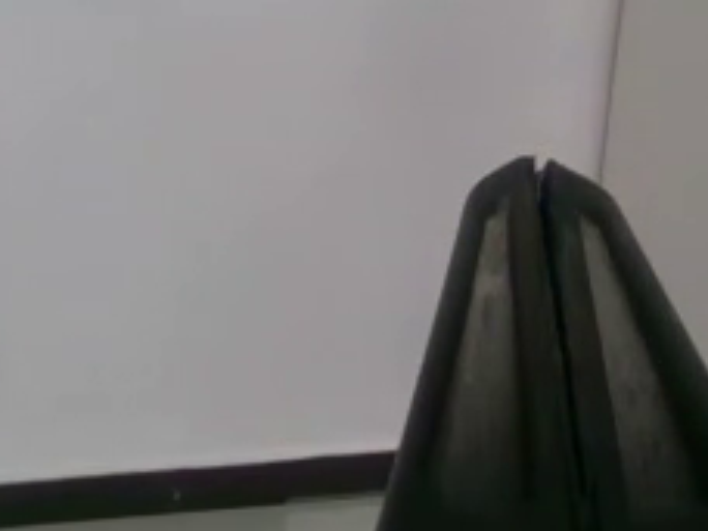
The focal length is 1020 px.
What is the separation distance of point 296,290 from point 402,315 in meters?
0.101

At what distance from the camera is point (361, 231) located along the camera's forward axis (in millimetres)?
856

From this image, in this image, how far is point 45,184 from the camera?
0.807 m

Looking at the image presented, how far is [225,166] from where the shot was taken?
2.628 feet

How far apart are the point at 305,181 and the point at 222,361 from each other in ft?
0.744

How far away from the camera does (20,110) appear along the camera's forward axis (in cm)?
76.1

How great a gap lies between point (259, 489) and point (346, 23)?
1.809 ft

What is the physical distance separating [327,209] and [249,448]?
0.326 m

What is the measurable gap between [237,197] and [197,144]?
2.35 inches

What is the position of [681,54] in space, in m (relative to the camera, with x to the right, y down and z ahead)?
(0.196, -0.126, 0.585)

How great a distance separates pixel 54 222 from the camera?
83.4 cm

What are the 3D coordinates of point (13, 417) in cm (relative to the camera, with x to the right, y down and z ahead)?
(-31.8, 14.4, 100.1)

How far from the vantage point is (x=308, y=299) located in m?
0.909

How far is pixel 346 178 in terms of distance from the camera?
816 mm

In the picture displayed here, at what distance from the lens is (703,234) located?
570mm

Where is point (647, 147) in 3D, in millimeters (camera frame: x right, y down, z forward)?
(198, -79, 664)

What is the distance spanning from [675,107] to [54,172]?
468 mm

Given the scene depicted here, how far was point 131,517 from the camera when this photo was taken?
1.100 meters
